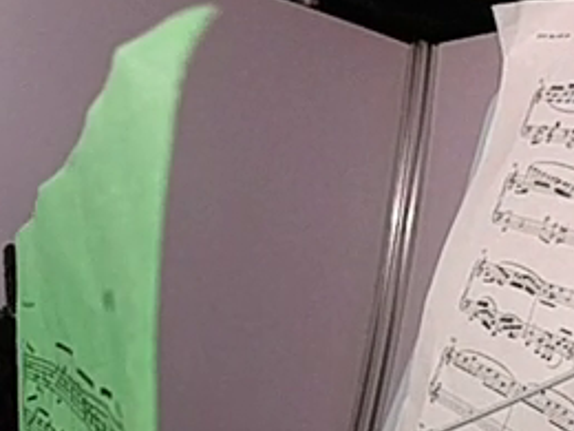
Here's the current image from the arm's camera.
Subtracting the depth of the spot at pixel (453,328) from that of the spot at pixel (32,82) gives 15.7 inches.
From where the picture was taken, the spot at pixel (195,116) is about 34.6 inches away.
The distance separating the spot at pixel (303,129) and the spot at pixel (195,116) is roughly 6.0 inches.
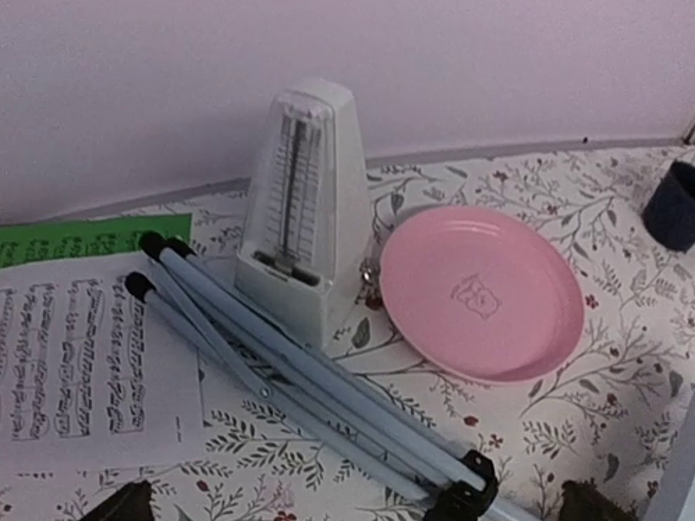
Subtracting the depth of the spot at pixel (312,137) from that of the spot at pixel (670,199) gives 7.9 inches.
From where the picture was taken, the spot at pixel (287,244) is about 13.3 inches away.
The distance separating the spot at pixel (287,244) and the spot at pixel (312,137) is roughly 3.5 inches.
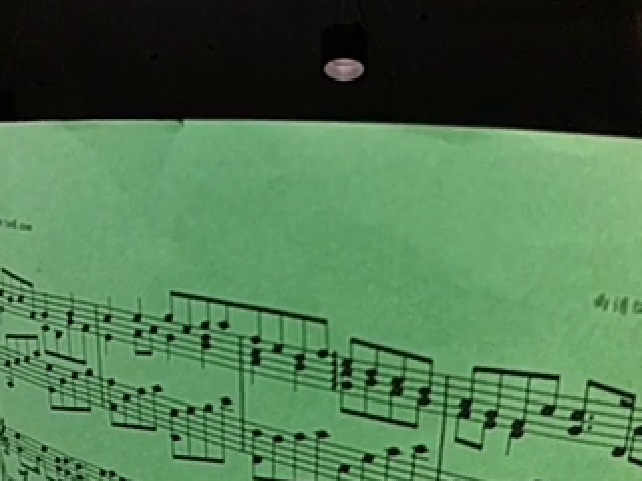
Subtracting the depth of the spot at pixel (453,425) from that of the spot at pixel (182,451) gives 1.2 inches.
From where the picture was taken, the spot at pixel (355,252) is about 4.2 inches away.
The distance separating the spot at pixel (355,252) and the spot at pixel (628,369) is roughly 1.8 inches.
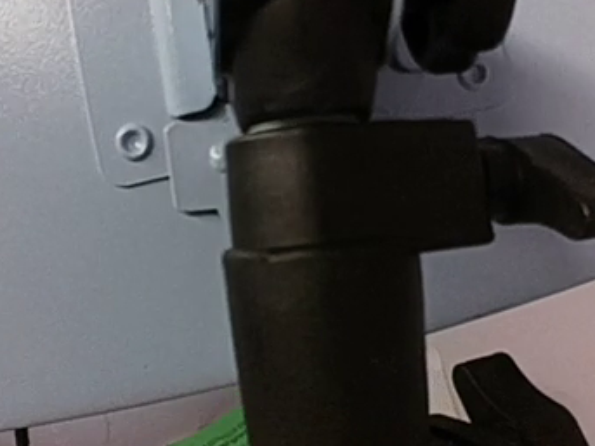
From where the picture was taken, the spot at pixel (592,18) is about 4.2 inches away.
The distance separating the spot at pixel (127,377) and the spot at pixel (549,299) is roughly 23.4 inches.
